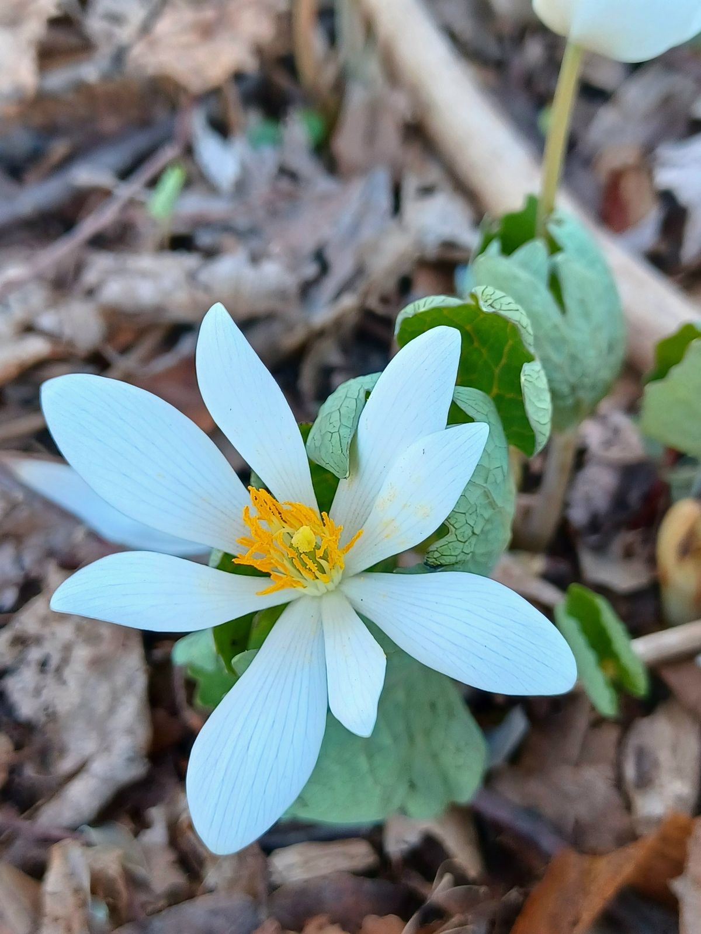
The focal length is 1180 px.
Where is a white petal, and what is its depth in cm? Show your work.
Position in the image: (261, 735)
Edges: (213, 851), (318, 600)
Span in pixels = √((318 − 213)² + (851 − 600)²) = 272 px
Actual span ≈ 2.3 cm
Distance = focal length × actual span ÷ span in pixels = 1180 × 2.3 ÷ 272 = 10.0 cm
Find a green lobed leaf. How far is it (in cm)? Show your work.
Position in the image: (559, 305)
Edges: (520, 211), (600, 398)
Span in pixels = √((600 − 520)² + (398 − 211)²) = 203 px
Actual span ≈ 2.1 cm
Distance = focal length × actual span ÷ span in pixels = 1180 × 2.1 ÷ 203 = 12.2 cm
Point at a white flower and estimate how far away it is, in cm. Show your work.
Position in the image: (292, 558)
Edges: (91, 376), (513, 693)
Span in pixels = √((513 − 91)² + (693 − 376)²) = 528 px
Actual span ≈ 4.5 cm
Distance = focal length × actual span ÷ span in pixels = 1180 × 4.5 ÷ 528 = 10.1 cm
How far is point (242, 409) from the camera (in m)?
0.104
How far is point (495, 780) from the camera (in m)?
0.123
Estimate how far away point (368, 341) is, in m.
0.166
